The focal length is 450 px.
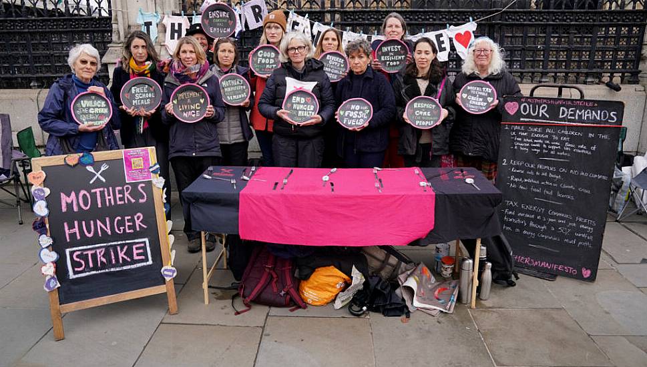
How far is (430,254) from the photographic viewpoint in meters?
4.58

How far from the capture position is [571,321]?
11.1 ft

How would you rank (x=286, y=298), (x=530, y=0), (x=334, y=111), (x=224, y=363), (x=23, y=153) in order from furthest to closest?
1. (x=530, y=0)
2. (x=23, y=153)
3. (x=334, y=111)
4. (x=286, y=298)
5. (x=224, y=363)

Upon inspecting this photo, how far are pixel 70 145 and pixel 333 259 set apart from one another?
258 centimetres

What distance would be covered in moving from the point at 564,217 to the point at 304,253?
2340mm

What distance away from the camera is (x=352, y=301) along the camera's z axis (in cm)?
356

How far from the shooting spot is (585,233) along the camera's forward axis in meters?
3.93

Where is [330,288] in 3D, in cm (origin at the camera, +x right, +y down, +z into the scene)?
(6, 84, 359)

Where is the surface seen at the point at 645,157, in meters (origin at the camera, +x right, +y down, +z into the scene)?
(4.05, -0.32, 5.66)

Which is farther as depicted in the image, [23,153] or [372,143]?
[23,153]

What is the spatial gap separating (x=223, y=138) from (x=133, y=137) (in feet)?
3.19

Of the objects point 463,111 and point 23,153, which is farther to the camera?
point 23,153

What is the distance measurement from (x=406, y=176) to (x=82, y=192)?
250 centimetres

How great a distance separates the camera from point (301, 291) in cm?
365

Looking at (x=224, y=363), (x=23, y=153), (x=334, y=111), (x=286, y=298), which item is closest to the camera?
(x=224, y=363)

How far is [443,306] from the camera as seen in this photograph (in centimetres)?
353

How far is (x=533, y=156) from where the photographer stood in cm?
402

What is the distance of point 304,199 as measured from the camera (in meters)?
3.32

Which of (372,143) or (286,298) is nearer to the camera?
(286,298)

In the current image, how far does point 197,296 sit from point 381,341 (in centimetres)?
160

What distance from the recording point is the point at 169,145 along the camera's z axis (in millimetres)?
4418

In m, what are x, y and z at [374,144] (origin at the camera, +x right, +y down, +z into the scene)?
(0.51, -0.39, 4.44)

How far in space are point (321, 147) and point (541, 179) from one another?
2048mm
